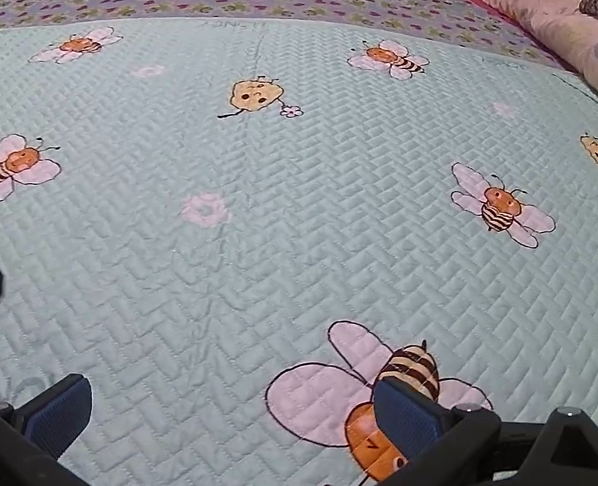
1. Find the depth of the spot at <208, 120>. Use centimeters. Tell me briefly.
Depth: 57.4 cm.
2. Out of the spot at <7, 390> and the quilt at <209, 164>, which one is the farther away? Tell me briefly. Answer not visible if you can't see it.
The quilt at <209, 164>, by depth.
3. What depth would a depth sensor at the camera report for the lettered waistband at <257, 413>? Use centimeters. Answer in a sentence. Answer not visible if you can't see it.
not visible
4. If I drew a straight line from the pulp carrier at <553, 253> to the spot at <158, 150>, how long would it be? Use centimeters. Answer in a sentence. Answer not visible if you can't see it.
not visible
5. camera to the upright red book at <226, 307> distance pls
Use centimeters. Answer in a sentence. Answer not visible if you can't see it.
not visible
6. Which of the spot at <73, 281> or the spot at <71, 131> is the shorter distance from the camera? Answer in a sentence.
The spot at <73, 281> is nearer the lens.
